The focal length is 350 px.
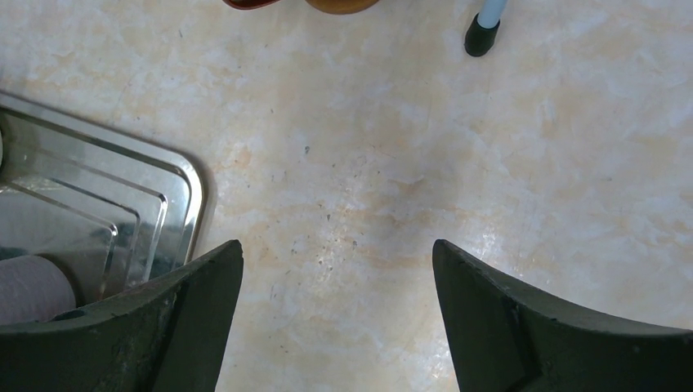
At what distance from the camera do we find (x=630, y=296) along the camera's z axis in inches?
9.28

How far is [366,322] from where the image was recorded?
0.278 meters

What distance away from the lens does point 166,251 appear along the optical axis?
12.44 inches

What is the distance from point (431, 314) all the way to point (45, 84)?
0.420m

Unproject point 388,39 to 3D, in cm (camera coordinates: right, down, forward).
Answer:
(3.2, -12.1, 26.8)

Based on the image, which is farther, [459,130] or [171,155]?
[171,155]

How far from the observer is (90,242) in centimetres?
33.6

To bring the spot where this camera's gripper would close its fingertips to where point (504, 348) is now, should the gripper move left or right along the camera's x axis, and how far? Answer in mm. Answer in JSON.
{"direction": "right", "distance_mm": 42}

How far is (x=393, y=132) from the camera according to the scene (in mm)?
269

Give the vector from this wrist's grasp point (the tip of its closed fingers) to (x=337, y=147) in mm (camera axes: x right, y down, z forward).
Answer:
(-3, -61, 130)

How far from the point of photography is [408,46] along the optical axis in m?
0.265

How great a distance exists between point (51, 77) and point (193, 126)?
0.550 ft

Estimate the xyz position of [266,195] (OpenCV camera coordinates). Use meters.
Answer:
(-0.067, -0.002, 0.294)

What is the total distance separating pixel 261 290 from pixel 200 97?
174mm

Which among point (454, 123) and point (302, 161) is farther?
point (302, 161)

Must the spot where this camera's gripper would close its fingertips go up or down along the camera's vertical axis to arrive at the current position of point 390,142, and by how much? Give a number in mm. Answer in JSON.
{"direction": "up", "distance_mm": 63}

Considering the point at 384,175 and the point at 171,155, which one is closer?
the point at 384,175

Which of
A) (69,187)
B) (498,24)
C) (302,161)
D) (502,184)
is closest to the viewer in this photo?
(498,24)

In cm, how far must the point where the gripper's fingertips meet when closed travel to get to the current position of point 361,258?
13.2

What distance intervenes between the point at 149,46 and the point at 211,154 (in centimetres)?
11.7

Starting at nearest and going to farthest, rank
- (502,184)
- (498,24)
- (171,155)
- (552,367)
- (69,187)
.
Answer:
(552,367), (498,24), (502,184), (171,155), (69,187)

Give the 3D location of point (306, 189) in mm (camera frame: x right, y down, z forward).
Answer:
(-33, -8, 286)

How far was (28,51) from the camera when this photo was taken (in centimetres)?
34.8

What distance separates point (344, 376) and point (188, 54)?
0.995ft

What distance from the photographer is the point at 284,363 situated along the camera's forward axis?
11.60 inches

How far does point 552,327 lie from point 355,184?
217 millimetres

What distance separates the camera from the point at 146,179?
1.043 feet
